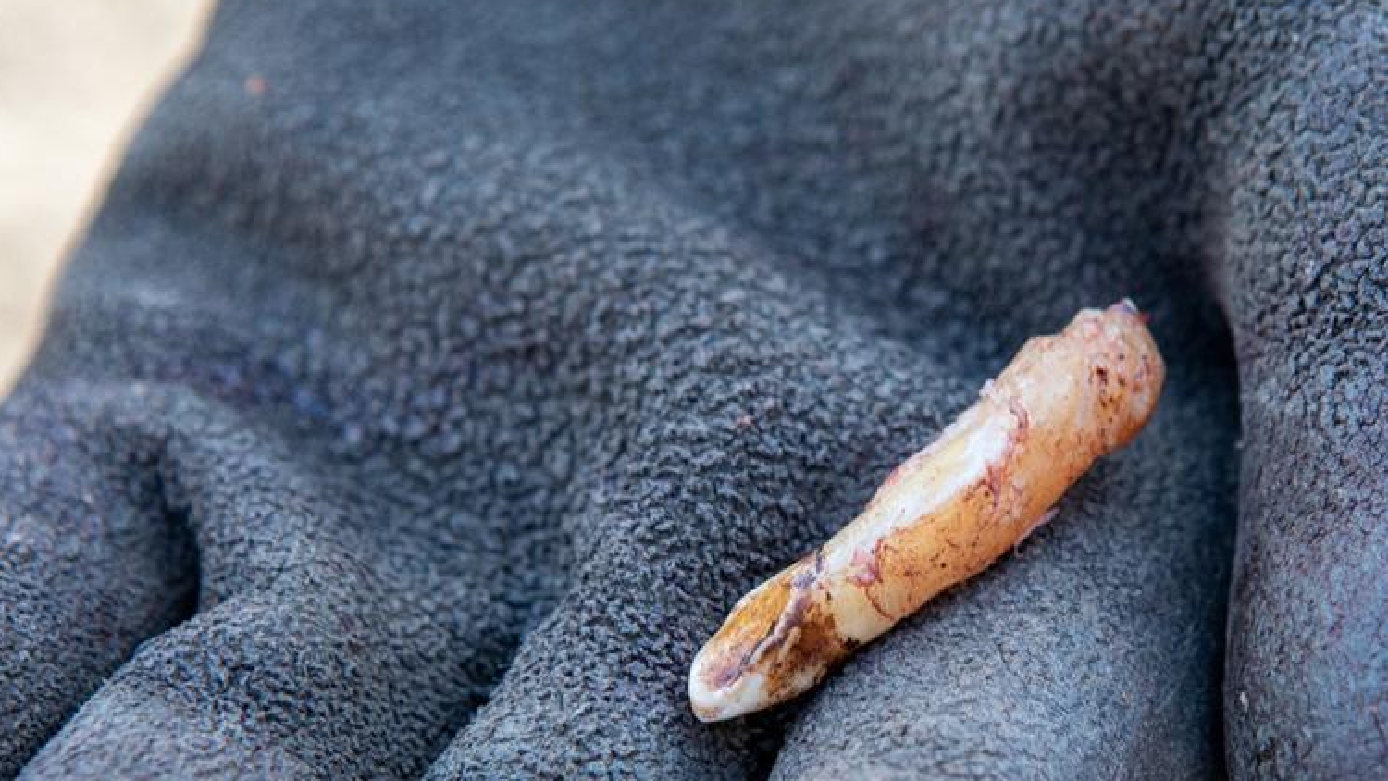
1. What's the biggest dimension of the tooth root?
Maybe 3.3 cm.
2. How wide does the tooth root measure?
0.7 cm
